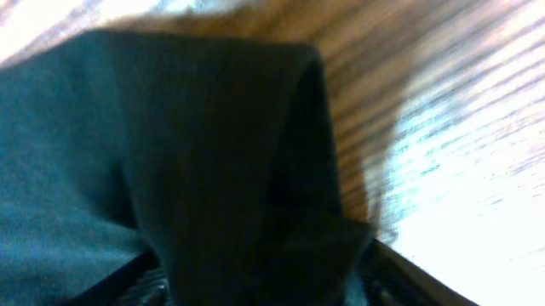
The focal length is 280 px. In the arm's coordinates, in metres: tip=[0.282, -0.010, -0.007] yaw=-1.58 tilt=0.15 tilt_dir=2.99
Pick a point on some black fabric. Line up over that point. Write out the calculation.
Black fabric: at (165, 128)
Where the gripper would land: (269, 252)
Gap right in the image: about -0.025 m
Gap up in the image: about 0.048 m
Image right, in the arm's axes = (cos(yaw), sin(yaw)) = (cos(-1.58), sin(-1.58)) = (-0.009, -1.000)
Image up, in the arm's axes = (-sin(yaw), cos(yaw)) = (1.000, -0.009)
Move = gap right * image right + gap up * image up = -0.025 * (-0.009, -1.000) + 0.048 * (1.000, -0.009) = (0.048, 0.025) m
Goal = tip + move = (0.282, -0.010) + (0.048, 0.025) = (0.330, 0.015) m
Length of the move = sqrt(0.048^2 + 0.025^2) = 0.054 m
Lined up to begin with (within 0.02 m)? 0.054 >= 0.02, so no
